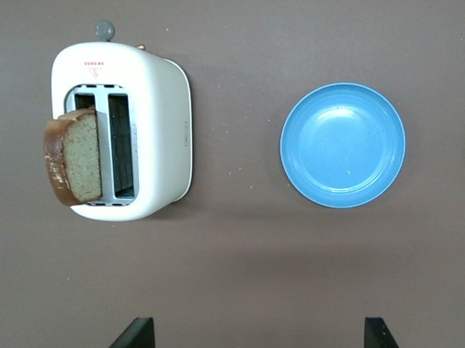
Input: Left or right: which way must the jaws travel to line up with the white toaster @ [162, 130]? Return JSON.
Output: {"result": "left"}
Input: How far past the fingertips, in the pointing direction, is the white toaster @ [162, 130] in cm? A rough figure will do. Return JSON.
Output: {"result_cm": 30}
Input: How big a vertical shift, in the gripper's frame, aims the gripper at the white toaster @ [162, 130] in cm? A rough figure will do. Return JSON. Count down as positive.
Output: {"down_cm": -11}
